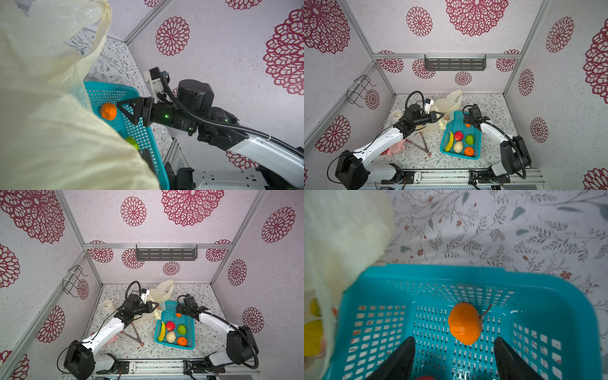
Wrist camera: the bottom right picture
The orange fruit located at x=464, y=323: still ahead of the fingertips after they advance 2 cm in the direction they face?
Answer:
Yes.
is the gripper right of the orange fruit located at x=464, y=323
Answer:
No.
